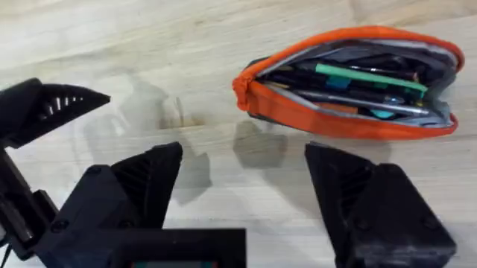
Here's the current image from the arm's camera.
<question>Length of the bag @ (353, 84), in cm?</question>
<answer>21.1 centimeters</answer>
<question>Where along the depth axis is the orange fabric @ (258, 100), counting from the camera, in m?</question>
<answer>0.292 meters</answer>
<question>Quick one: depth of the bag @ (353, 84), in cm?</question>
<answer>29.0 centimeters</answer>
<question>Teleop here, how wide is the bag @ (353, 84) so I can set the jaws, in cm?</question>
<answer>10.6 centimeters</answer>
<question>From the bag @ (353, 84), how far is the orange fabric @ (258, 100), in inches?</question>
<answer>4.0 inches</answer>
